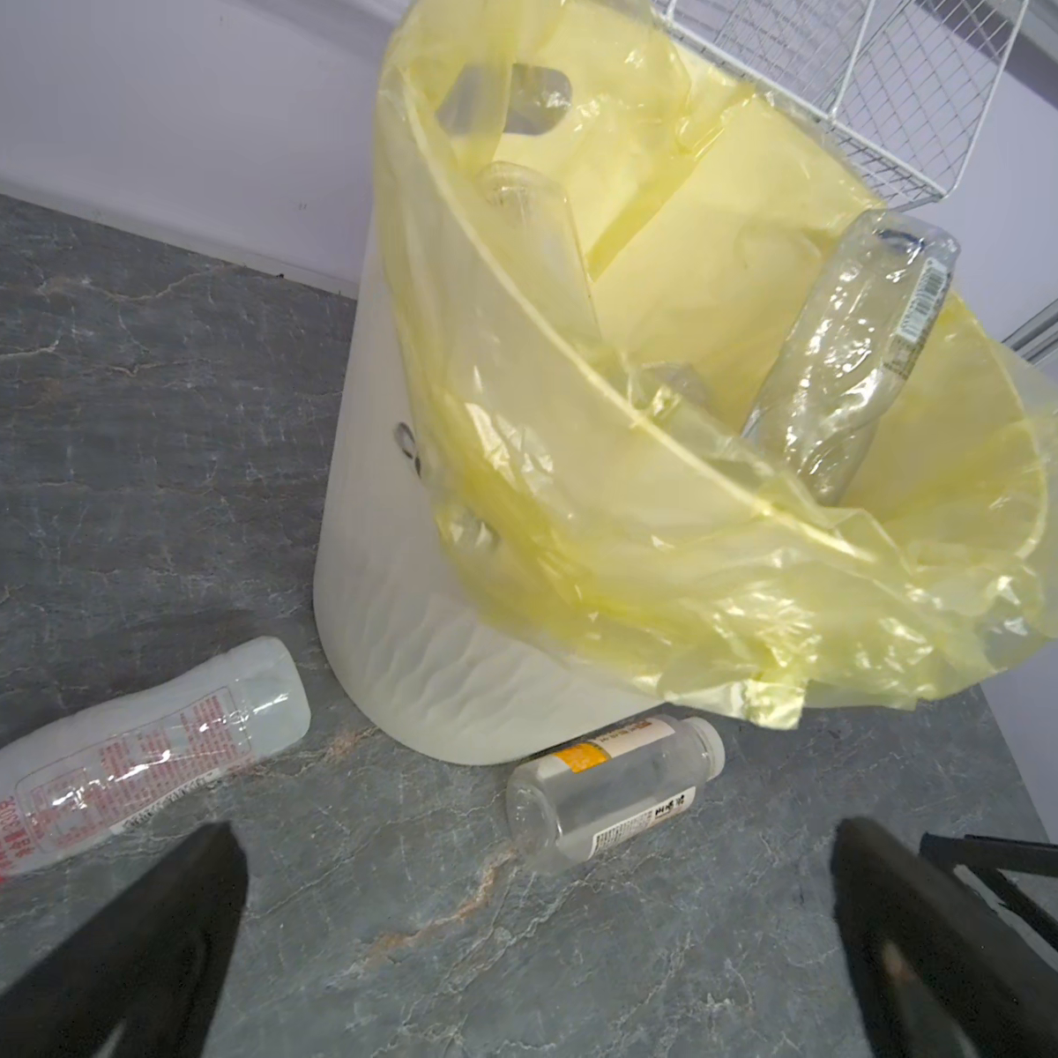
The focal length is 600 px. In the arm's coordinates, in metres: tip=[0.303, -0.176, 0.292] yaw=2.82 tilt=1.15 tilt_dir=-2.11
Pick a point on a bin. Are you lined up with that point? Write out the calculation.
Bin: pixel (400, 642)
Spot straight below the gripper: (279, 949)
Gap right in the image ≈ 0.014 m
Gap up in the image ≈ 0.105 m
Image right, in the arm's axes = (cos(yaw), sin(yaw)) = (cos(2.82), sin(2.82)) = (-0.949, 0.316)
Image up, in the arm's axes = (-sin(yaw), cos(yaw)) = (-0.316, -0.949)
Move = gap right × image right + gap up × image up = 0.014 × (-0.949, 0.316) + 0.105 × (-0.316, -0.949) = (-0.046, -0.095) m
New position = tip + move = (0.303, -0.176) + (-0.046, -0.095) = (0.257, -0.271) m
Distance to move = √((-0.046)² + (-0.095)²) = 0.106 m
Lined up (within 0.02 m)? 0.106 ≥ 0.02, so no
